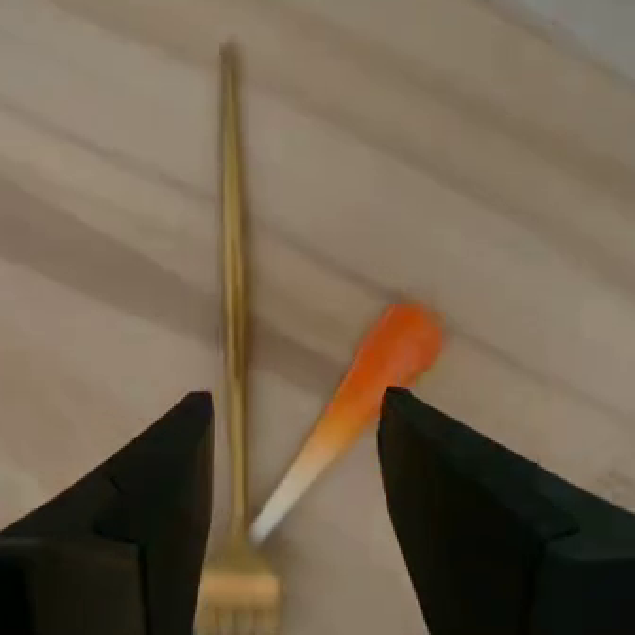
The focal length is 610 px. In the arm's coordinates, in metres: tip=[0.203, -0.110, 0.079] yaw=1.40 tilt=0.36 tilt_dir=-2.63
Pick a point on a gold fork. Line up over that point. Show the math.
Gold fork: pixel (233, 324)
Where the gripper would land: (342, 341)
Error right in the picture: about -0.035 m
Error up in the picture: about 0.005 m
Picture right, in the arm's axes = (cos(yaw), sin(yaw)) = (cos(1.40), sin(1.40)) = (0.170, 0.985)
Picture up, in the arm's axes = (-sin(yaw), cos(yaw)) = (-0.985, 0.170)
Move = error right * picture right + error up * picture up = -0.035 * (0.170, 0.985) + 0.005 * (-0.985, 0.170) = (-0.011, -0.034) m
New position = tip + move = (0.203, -0.110) + (-0.011, -0.034) = (0.192, -0.144) m
Length of the move = sqrt((-0.011)^2 + (-0.034)^2) = 0.036 m
Lined up already (within 0.02 m)? 0.036 >= 0.02, so no
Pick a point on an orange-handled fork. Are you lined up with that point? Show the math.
Orange-handled fork: pixel (348, 409)
Where the gripper would land: (342, 341)
Error right in the picture: about 0.003 m
Error up in the picture: about -0.021 m
Picture right, in the arm's axes = (cos(yaw), sin(yaw)) = (cos(1.40), sin(1.40)) = (0.170, 0.985)
Picture up, in the arm's axes = (-sin(yaw), cos(yaw)) = (-0.985, 0.170)
Move = error right * picture right + error up * picture up = 0.003 * (0.170, 0.985) + (-0.021) * (-0.985, 0.170) = (0.021, -0.001) m
New position = tip + move = (0.203, -0.110) + (0.021, -0.001) = (0.224, -0.111) m
Length of the move = sqrt(0.021^2 + (-0.001)^2) = 0.021 m
Lined up (within 0.02 m)? 0.021 >= 0.02, so no
